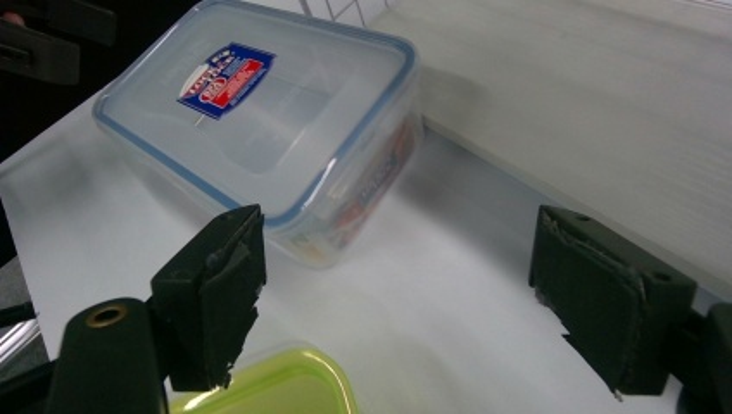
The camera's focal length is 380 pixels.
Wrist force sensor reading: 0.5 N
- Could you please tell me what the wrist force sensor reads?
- The wrist force sensor reads 0.5 N.
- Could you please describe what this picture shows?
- A clear plastic container with a blue-edged lid sits on a white surface beside a pale raised ledge, with part of a green item at the bottom and two dark, worn gripper fingers in the foreground.
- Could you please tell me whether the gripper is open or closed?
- The gripper is open.
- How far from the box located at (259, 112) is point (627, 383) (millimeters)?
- 178 millimeters
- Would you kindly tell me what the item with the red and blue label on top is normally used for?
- It is normally used for storing food.
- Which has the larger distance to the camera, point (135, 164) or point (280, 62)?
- point (135, 164)
